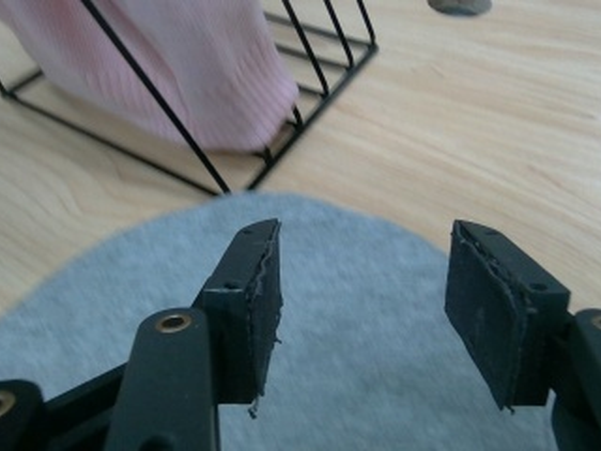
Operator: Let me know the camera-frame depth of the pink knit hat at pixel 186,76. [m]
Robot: 0.182 meters
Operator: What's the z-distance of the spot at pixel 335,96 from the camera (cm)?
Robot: 25.2 centimeters
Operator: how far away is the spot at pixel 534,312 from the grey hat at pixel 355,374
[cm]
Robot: 9.5 centimeters
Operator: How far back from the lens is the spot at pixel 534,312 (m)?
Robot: 0.066 meters
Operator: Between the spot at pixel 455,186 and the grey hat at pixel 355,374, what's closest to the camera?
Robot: The grey hat at pixel 355,374
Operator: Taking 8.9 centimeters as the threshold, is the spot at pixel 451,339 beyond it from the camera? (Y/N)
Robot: Y
